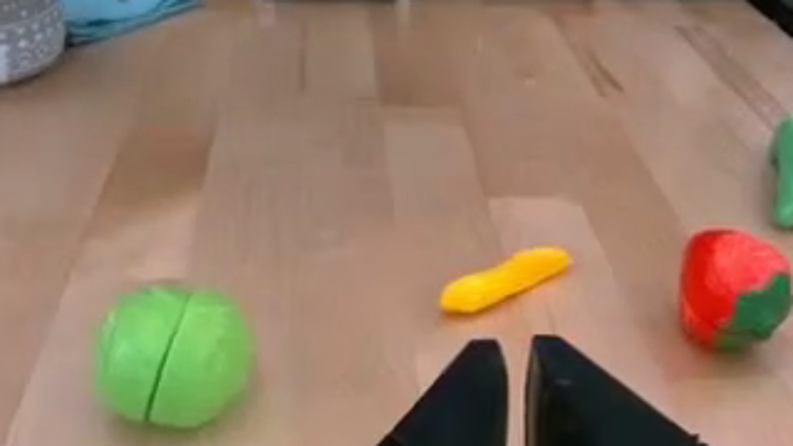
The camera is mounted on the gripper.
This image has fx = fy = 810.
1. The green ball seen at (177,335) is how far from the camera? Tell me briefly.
About 25.9 cm.
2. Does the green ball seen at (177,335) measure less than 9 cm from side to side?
Yes
